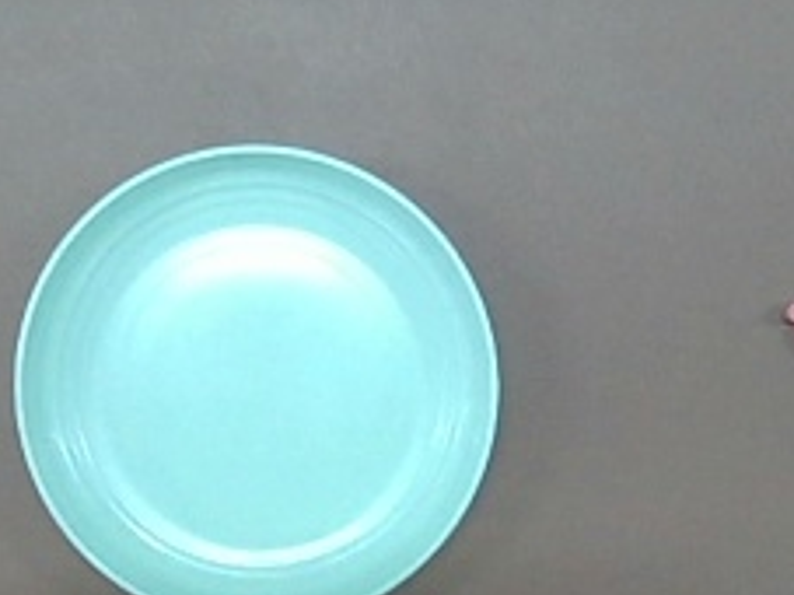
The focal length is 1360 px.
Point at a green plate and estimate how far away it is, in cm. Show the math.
Pixel: (253, 351)
Edges: (15, 388), (494, 388)
Apparent span = 494 − 15 = 479 px
True span ≈ 19.5 cm
Depth = focal length × true span / apparent span = 1360 × 19.5 / 479 = 55.4 cm
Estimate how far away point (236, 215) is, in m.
0.560
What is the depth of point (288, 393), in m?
0.574
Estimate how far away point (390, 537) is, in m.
0.572
